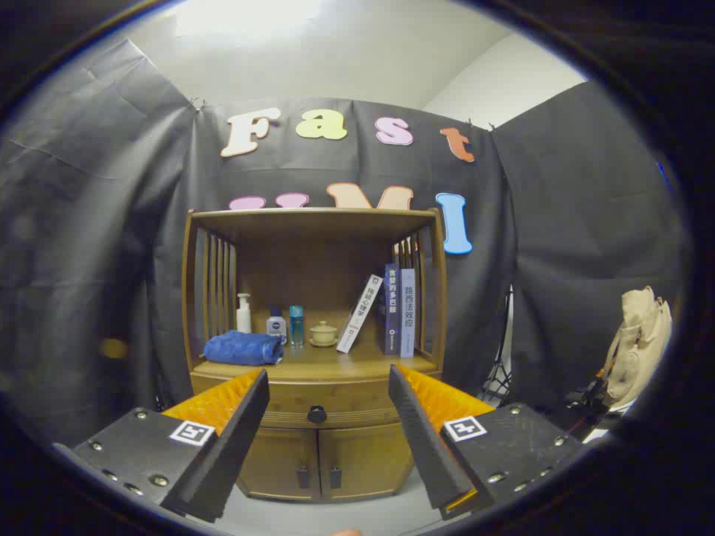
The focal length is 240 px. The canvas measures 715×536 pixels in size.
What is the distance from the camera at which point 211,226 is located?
52.7cm

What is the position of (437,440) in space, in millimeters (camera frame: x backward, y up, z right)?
(-62, -69, 31)

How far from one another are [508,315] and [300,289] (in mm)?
1113

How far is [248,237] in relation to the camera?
2.173 ft

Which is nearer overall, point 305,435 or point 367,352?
point 305,435

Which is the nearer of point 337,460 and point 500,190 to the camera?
point 337,460

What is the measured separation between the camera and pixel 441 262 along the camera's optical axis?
1.718 feet

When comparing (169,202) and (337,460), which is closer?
(337,460)

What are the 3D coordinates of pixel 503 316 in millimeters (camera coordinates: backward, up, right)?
(-1119, -280, 789)

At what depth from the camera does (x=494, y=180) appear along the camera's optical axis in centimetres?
118.2

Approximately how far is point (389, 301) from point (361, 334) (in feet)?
0.80

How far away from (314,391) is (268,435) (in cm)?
17.0

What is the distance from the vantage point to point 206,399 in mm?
83

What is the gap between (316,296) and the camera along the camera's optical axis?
32.11 inches

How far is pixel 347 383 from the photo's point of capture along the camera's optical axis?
0.43 meters

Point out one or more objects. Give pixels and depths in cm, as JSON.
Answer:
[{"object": "closed drawer", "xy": [315, 406], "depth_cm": 40.7}]

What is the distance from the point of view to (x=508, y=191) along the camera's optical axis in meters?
1.21

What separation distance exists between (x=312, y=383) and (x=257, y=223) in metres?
0.43
